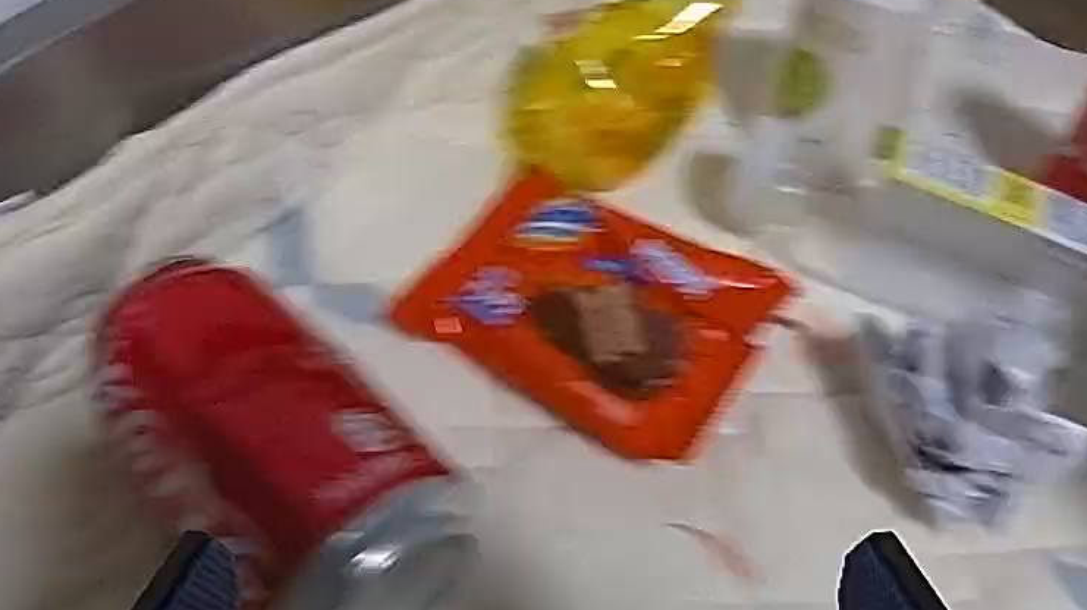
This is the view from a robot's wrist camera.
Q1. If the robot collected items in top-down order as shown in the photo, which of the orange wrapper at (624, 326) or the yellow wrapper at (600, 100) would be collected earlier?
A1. the yellow wrapper

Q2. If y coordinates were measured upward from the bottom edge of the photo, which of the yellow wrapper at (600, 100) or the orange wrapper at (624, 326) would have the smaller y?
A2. the orange wrapper

